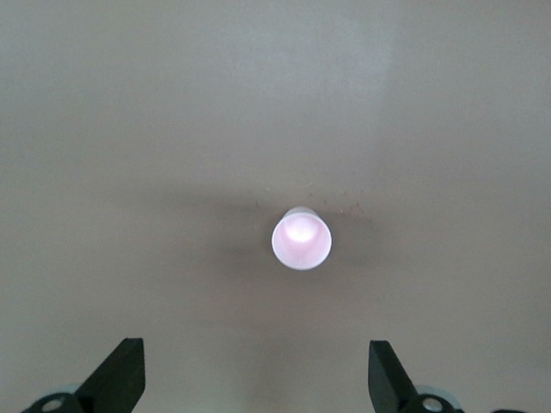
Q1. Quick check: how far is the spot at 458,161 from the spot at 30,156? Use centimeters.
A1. 63.1

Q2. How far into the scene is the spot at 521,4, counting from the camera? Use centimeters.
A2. 49.5

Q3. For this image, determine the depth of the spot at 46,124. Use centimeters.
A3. 55.8

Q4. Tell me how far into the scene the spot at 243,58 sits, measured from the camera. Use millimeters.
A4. 526

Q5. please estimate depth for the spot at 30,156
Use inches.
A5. 22.4

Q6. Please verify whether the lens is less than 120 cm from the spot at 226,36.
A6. Yes

